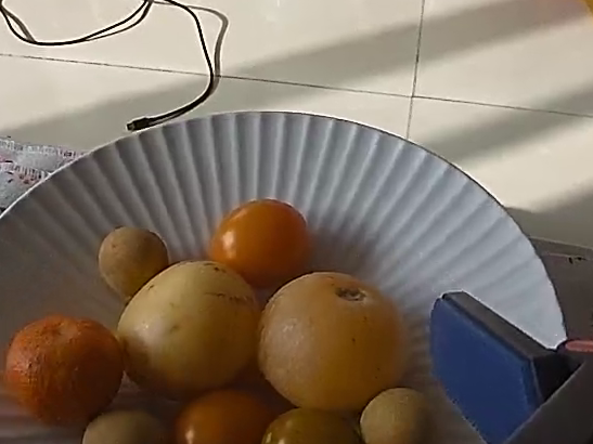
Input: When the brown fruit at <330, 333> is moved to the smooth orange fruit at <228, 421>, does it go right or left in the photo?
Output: left
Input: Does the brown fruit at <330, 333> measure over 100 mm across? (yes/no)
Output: No
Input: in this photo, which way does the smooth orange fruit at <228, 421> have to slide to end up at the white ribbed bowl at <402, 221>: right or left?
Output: right
